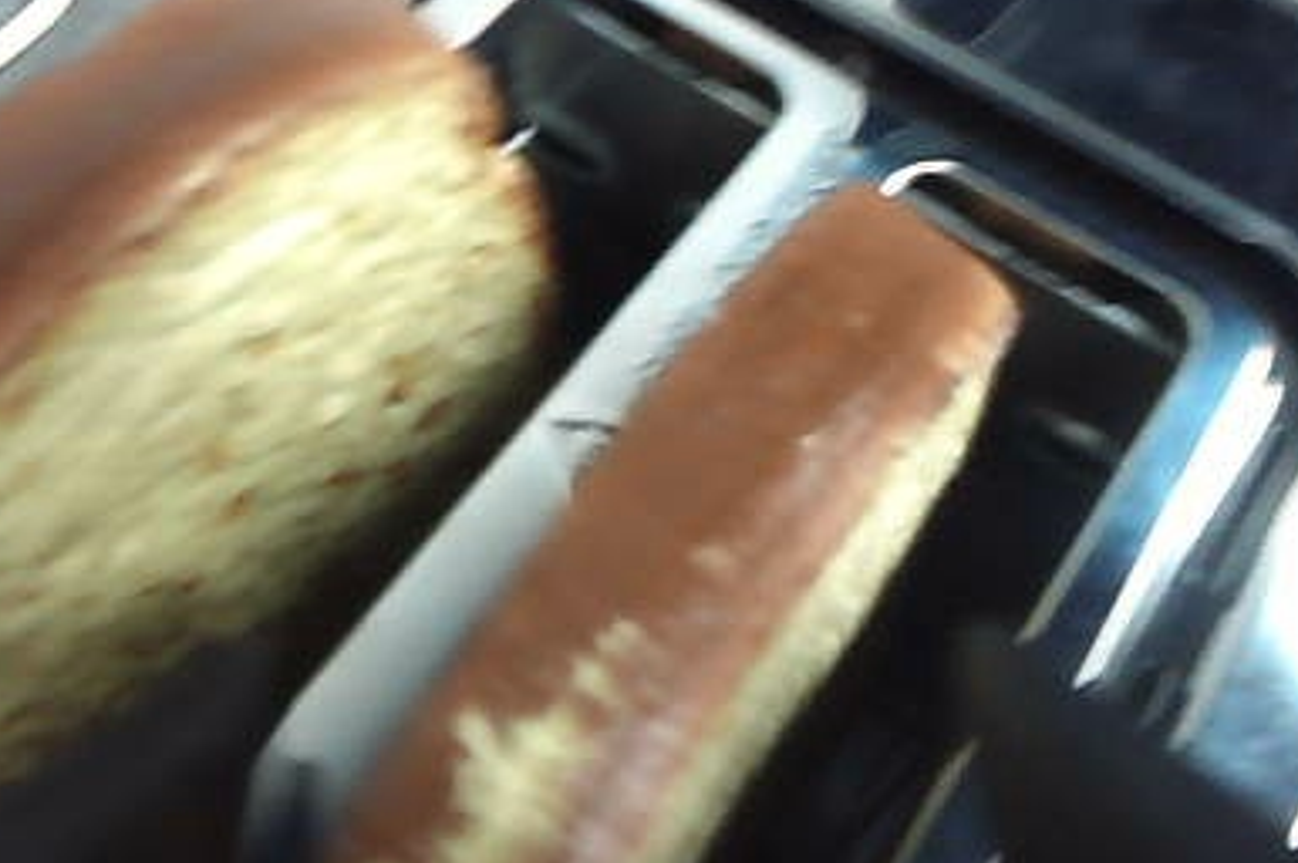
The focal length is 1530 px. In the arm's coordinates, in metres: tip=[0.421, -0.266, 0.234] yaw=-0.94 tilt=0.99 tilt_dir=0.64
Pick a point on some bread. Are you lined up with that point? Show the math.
Bread: at (679, 605)
Spot straight below the gripper: (631, 669)
Gap right in the picture ~ 0.003 m
Gap up in the picture ~ -0.004 m
Picture right, in the arm's axes = (cos(yaw), sin(yaw)) = (cos(-0.94), sin(-0.94)) = (0.590, -0.808)
Picture up, in the arm's axes = (-sin(yaw), cos(yaw)) = (0.808, 0.590)
Move = gap right * picture right + gap up * picture up = 0.003 * (0.590, -0.808) + (-0.004) * (0.808, 0.590) = (-0.001, -0.005) m
Target = tip + move = (0.421, -0.266) + (-0.001, -0.005) = (0.420, -0.271) m
Length of the move = sqrt((-0.001)**2 + (-0.005)**2) = 0.005 m
Lined up (within 0.02 m)? 0.005 < 0.02, so yes
